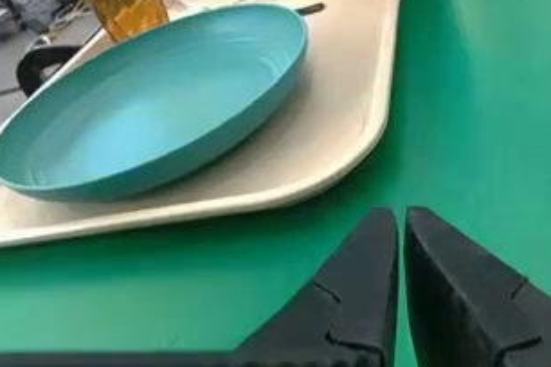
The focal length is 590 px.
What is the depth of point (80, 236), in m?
0.413
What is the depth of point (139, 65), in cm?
60.5
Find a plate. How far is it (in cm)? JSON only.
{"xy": [155, 96], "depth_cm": 56.1}
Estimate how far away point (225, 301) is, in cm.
32.2
